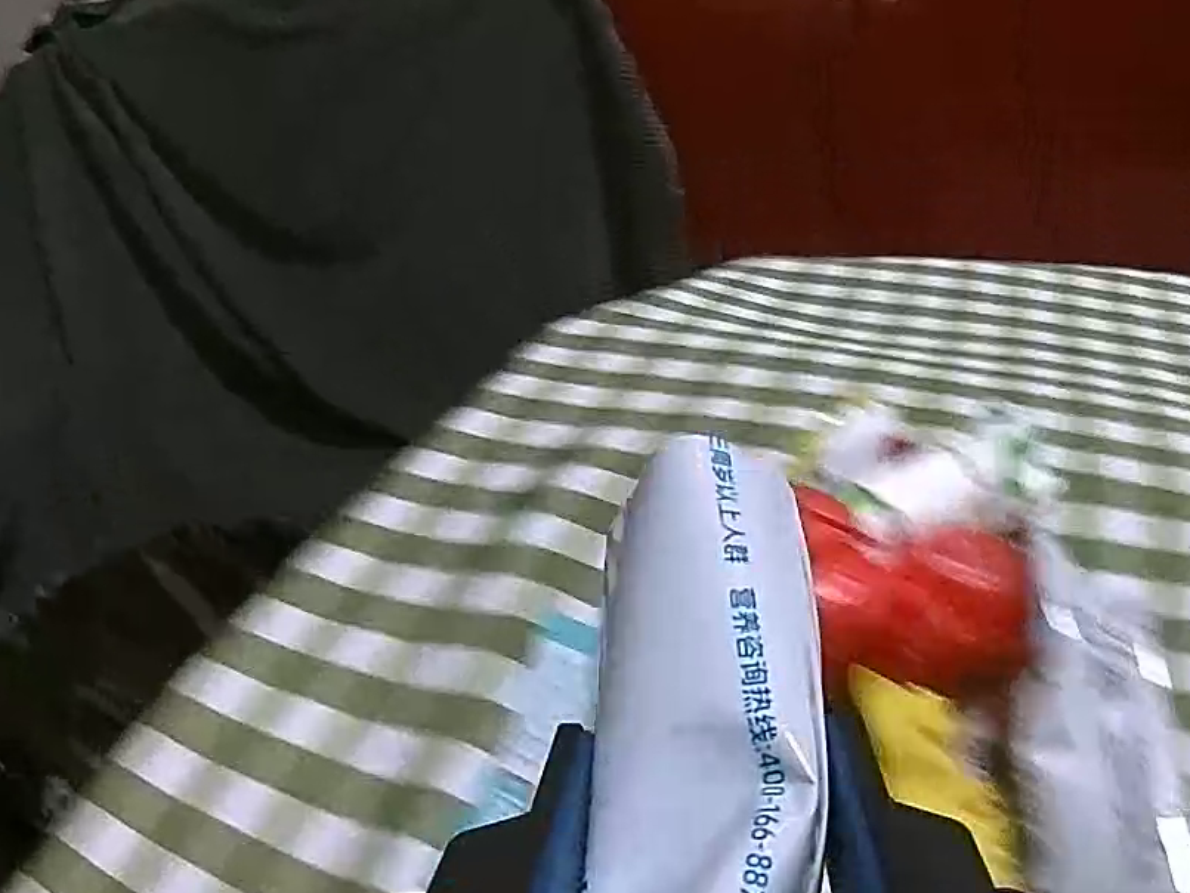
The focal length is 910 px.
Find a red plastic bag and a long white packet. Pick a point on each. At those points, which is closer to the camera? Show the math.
Red plastic bag: at (933, 608), depth ≈ 20.3 cm
Long white packet: at (704, 849), depth ≈ 9.7 cm
Comparison: 9.7 < 20.3
Answer: long white packet
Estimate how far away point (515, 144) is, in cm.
120.3
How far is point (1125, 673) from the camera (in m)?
0.182
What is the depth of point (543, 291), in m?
1.321
